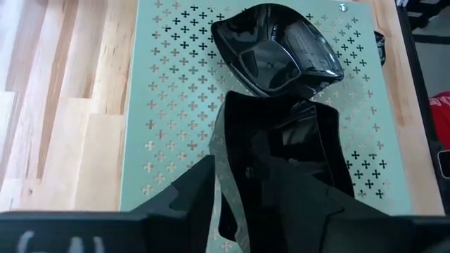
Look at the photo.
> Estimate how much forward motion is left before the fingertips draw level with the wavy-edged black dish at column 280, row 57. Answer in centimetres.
That'd be 9.8 centimetres.
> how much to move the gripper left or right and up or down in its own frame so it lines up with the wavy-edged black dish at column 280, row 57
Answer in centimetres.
It's 3.3 centimetres right and 4.7 centimetres up.
